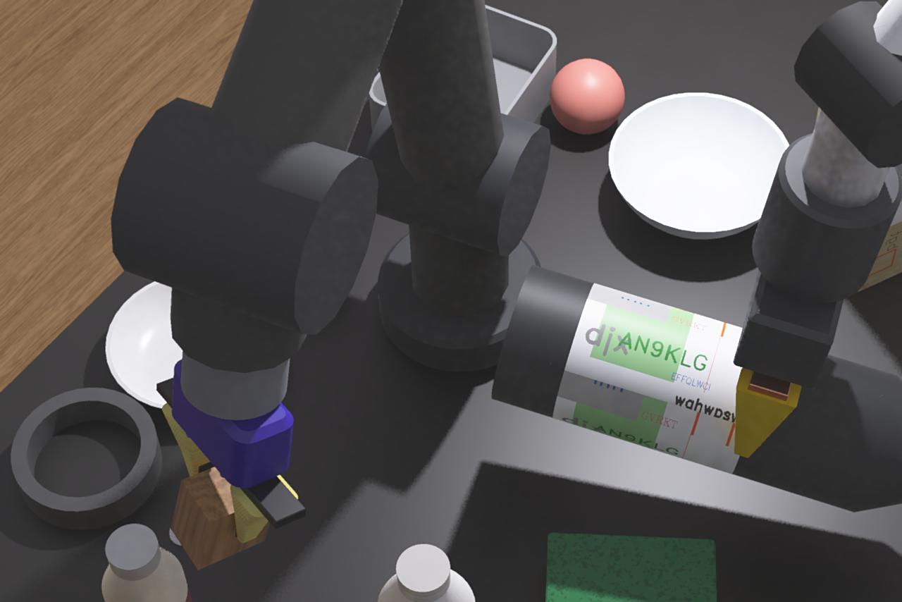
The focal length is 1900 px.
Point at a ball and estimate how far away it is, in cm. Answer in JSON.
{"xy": [587, 96], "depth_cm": 140.6}
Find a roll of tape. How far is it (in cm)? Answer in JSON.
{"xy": [70, 414], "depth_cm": 129.4}
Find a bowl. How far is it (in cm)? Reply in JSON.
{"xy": [696, 163], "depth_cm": 142.4}
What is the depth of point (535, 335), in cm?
114.3
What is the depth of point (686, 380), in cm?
113.2
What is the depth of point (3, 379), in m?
2.39
